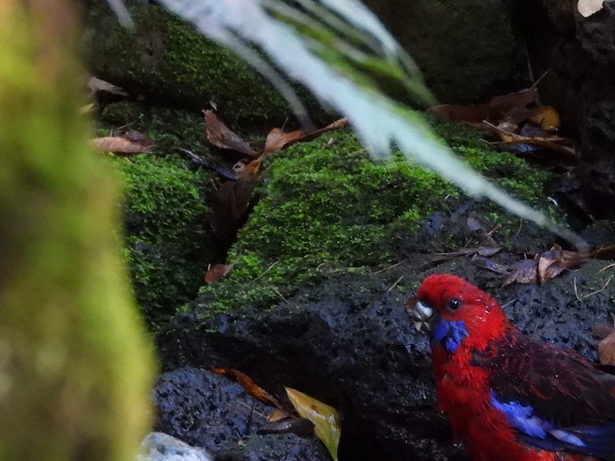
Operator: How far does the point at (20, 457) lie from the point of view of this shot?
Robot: 40.1 centimeters.
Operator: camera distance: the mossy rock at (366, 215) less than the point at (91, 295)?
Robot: Nope.
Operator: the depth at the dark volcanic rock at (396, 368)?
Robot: 101.0 centimeters.
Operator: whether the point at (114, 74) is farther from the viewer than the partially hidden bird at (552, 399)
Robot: Yep.
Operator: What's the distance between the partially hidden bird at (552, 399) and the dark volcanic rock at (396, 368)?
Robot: 13.2 centimeters.
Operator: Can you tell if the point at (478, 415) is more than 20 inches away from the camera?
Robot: Yep.
